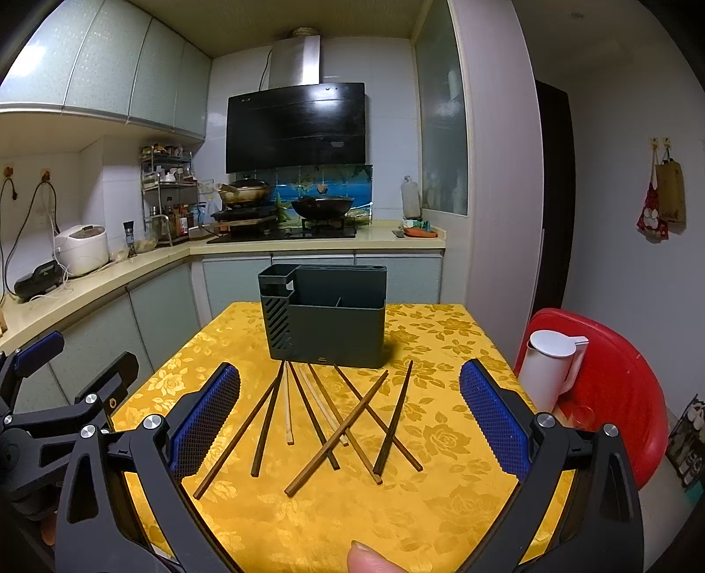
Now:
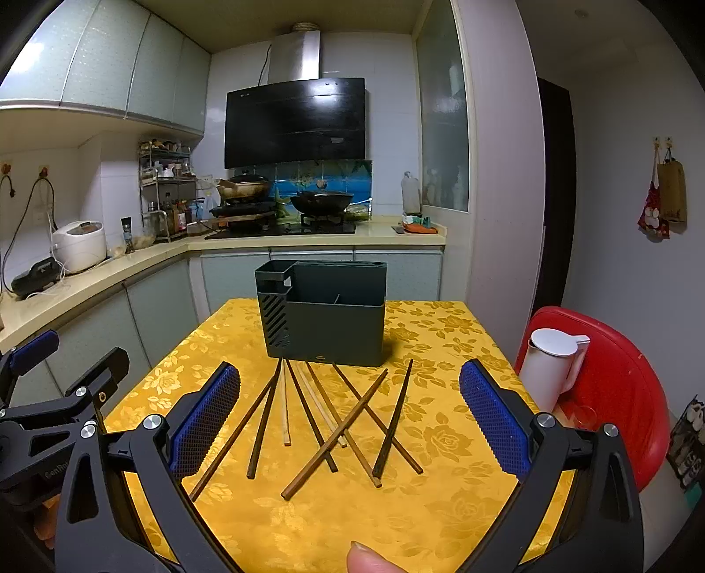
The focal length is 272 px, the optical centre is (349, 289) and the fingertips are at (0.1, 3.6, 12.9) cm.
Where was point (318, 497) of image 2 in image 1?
[320, 494]
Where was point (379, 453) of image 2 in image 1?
[379, 451]
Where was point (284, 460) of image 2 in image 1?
[287, 458]
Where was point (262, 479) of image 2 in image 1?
[266, 476]
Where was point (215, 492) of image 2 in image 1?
[219, 489]
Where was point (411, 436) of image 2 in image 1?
[411, 435]
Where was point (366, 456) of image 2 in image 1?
[367, 454]
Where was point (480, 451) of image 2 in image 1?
[478, 449]
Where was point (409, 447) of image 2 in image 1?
[408, 445]
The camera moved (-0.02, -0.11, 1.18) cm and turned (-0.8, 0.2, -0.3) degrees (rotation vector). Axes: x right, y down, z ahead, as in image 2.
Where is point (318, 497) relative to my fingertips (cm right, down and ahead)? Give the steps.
Same point in image 1: (320, 494)
Lens distortion: too large to triangulate
Estimated depth ≈ 21.7 cm
Right of the camera ≈ -3.2 cm
Down from the camera ≈ 21.4 cm
Offset = (right, down, depth) − fingertips = (-3.2, 21.4, 21.7) − (0.1, 3.6, 12.9) = (-3.3, 17.8, 8.8) cm
Between the fingers? no
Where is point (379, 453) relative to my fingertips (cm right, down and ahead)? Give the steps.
Same point in image 1: (379, 451)
Lens distortion: too large to triangulate
Estimated depth ≈ 26.7 cm
Right of the camera ≈ 3.3 cm
Down from the camera ≈ 18.6 cm
Offset = (right, down, depth) − fingertips = (3.3, 18.6, 26.7) − (0.1, 3.6, 12.9) = (3.2, 15.0, 13.8) cm
Between the fingers? no
